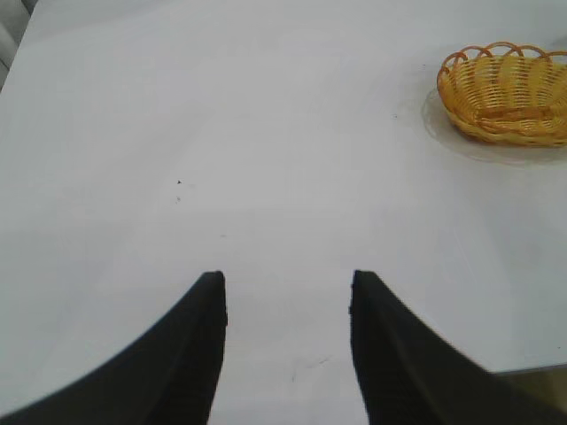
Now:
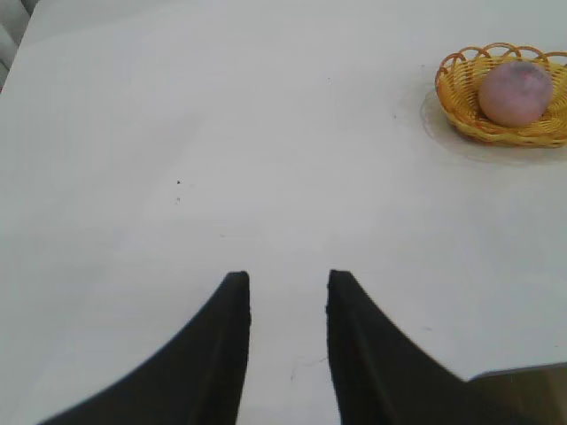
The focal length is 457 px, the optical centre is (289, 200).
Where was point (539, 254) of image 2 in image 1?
[541, 255]
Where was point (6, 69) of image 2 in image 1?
[6, 68]
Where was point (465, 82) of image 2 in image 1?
[467, 82]
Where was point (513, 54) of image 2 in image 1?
[515, 53]
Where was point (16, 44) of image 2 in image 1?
[16, 44]
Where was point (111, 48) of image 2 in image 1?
[111, 47]
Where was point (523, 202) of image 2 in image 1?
[525, 202]
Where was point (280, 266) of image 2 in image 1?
[281, 267]
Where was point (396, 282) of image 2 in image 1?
[397, 283]
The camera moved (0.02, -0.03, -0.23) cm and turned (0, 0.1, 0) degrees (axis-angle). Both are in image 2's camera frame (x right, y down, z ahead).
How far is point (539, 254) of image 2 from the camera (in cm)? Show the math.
Match in image 1: (541, 255)
Lens distortion: small
Without the rotation = (541, 255) rotated by (0, -0.1, 0) degrees = (540, 255)
Shift in x = 540 - 539 = 1 px, too small to triangulate
Estimated depth ≈ 38.4 cm
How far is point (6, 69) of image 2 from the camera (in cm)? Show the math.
Match in image 1: (6, 68)
Lens distortion: small
Without the rotation = (6, 68) rotated by (0, -0.1, 0) degrees = (5, 68)
Shift in x = 5 - 6 = -1 px, too small to triangulate
Estimated depth ≈ 58.7 cm
